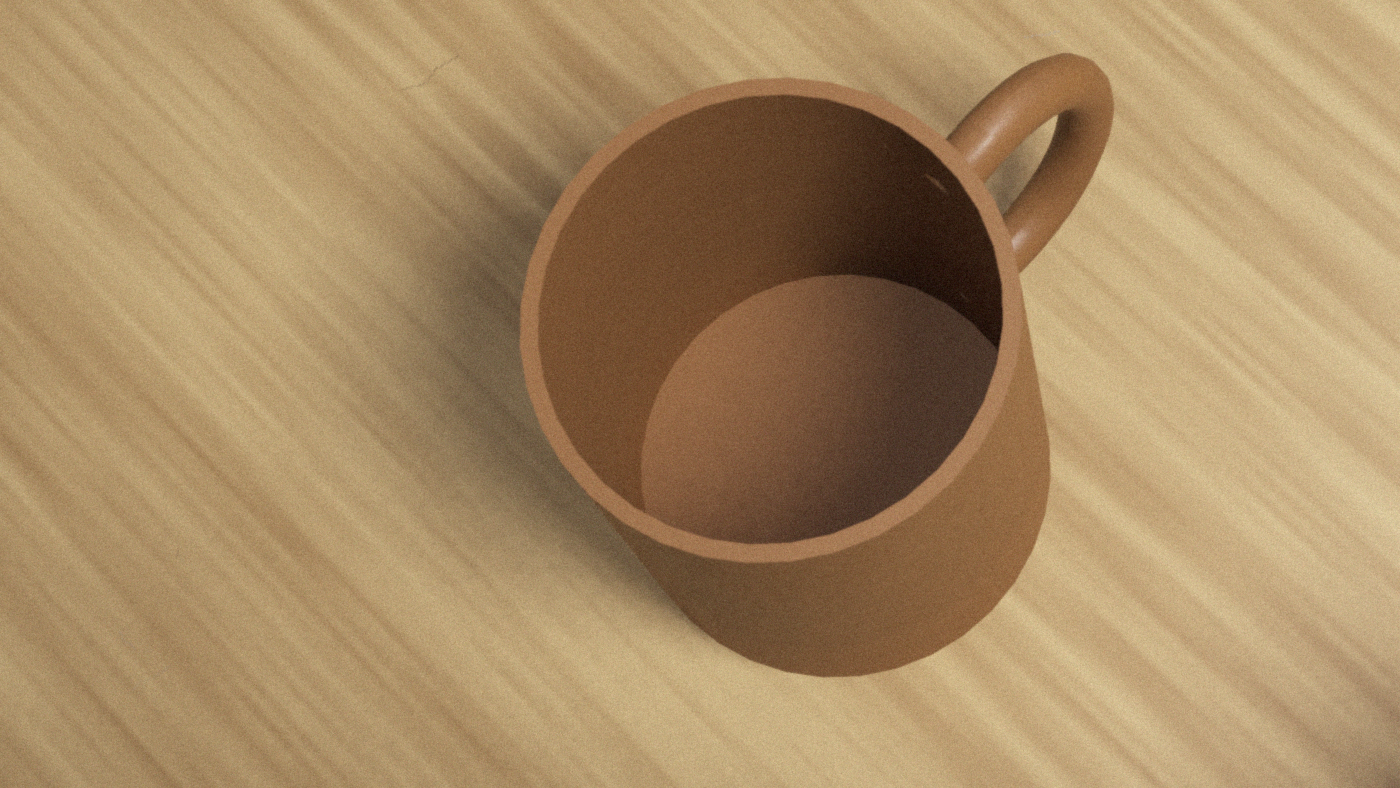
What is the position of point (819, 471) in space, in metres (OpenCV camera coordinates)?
(0.023, 0.015, 0.594)

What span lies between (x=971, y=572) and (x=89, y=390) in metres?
0.193

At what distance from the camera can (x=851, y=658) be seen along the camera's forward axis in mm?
569

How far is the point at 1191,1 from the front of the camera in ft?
2.009

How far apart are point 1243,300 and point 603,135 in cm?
13.3

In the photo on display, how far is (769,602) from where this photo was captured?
1.706ft

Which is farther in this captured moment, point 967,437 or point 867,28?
point 867,28

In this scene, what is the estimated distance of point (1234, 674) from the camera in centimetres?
57.6

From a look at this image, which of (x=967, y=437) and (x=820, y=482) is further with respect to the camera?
(x=820, y=482)

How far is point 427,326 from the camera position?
61.9 centimetres

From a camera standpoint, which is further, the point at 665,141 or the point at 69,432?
the point at 69,432

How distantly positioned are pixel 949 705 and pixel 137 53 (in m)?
0.220

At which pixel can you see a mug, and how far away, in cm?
(811,356), 60.1 cm

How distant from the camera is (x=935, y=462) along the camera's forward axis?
0.591 metres

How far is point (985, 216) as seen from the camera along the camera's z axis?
0.499m

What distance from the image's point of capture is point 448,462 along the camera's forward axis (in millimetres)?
611

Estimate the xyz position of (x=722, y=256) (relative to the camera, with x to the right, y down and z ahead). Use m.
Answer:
(0.004, -0.026, 0.579)

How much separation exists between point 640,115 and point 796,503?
0.292 ft
